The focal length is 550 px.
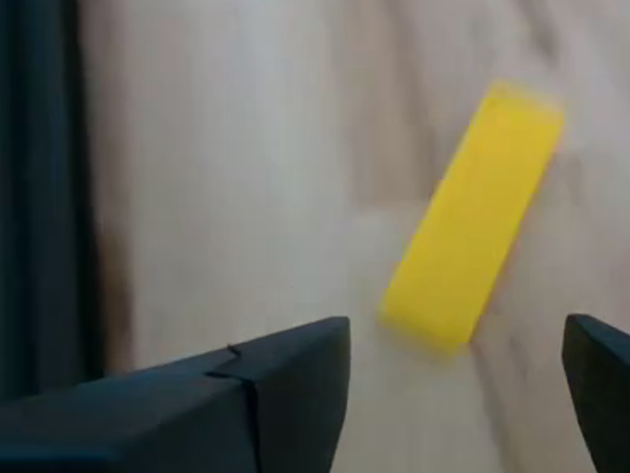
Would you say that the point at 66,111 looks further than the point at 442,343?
Yes

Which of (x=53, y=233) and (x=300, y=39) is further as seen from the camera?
(x=300, y=39)

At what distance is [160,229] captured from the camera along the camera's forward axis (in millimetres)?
163

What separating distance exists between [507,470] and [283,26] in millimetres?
150

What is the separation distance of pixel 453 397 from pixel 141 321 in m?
0.085

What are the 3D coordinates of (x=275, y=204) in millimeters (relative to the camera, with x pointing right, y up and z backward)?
(-11, 9, -163)

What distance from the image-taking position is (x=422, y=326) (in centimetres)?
13.4

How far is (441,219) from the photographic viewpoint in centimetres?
14.0

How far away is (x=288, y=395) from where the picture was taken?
75mm

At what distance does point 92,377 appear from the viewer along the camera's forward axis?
0.480 ft

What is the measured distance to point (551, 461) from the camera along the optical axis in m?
0.132

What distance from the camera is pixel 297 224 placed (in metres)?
0.160

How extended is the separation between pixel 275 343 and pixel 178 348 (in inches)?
2.68

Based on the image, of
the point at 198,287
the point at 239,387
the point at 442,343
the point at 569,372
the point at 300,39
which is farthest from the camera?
the point at 300,39

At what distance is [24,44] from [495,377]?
16.2 centimetres

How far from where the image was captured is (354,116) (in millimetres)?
170

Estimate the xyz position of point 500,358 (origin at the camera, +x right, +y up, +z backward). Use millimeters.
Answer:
(50, -33, -142)

